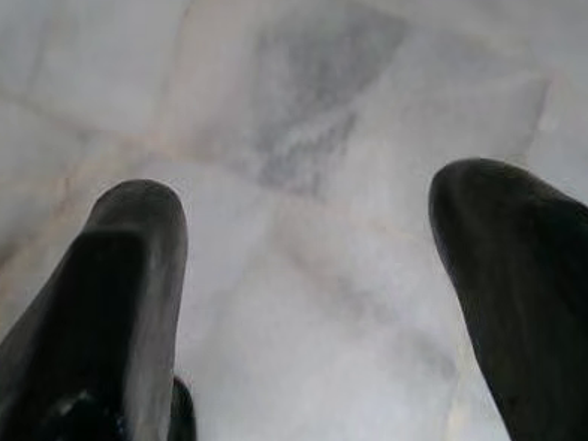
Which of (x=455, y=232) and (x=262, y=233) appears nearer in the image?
(x=455, y=232)

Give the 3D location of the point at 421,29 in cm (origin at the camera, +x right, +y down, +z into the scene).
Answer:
(15.3, -23.3, 73.5)

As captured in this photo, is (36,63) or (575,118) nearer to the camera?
(36,63)

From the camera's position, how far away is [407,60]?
718mm

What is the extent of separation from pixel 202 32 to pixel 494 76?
358mm

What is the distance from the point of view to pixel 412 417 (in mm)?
648

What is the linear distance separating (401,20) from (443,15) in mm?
58

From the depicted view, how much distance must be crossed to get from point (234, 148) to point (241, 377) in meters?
0.246

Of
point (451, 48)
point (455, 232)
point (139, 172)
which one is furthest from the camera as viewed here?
point (451, 48)

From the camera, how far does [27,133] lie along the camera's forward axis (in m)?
0.641

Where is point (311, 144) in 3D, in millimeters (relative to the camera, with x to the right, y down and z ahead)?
(19, -86, 677)

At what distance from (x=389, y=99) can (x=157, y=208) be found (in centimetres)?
65.1

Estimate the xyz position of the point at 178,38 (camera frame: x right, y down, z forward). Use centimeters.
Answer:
(-13.4, -21.1, 67.8)

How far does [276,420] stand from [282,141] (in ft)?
0.978

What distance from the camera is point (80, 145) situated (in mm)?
643

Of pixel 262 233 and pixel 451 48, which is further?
pixel 451 48

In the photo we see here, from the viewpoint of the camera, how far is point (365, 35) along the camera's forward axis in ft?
2.344

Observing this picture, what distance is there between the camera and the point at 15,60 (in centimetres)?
66.7

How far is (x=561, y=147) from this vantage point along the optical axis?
0.754 m

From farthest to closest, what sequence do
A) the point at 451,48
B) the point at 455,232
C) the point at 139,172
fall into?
the point at 451,48
the point at 139,172
the point at 455,232

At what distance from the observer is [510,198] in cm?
8.2

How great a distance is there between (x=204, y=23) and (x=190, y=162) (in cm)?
16.9

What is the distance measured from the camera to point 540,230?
7.3 centimetres
